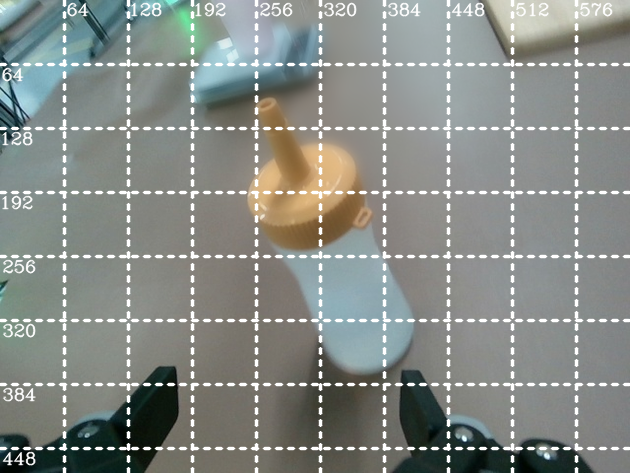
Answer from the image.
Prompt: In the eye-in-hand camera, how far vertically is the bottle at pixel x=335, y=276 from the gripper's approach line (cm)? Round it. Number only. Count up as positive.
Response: +4

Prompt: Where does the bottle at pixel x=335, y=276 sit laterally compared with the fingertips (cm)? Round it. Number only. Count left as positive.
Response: -2

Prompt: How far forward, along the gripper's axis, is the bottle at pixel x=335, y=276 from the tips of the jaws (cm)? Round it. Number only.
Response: 3

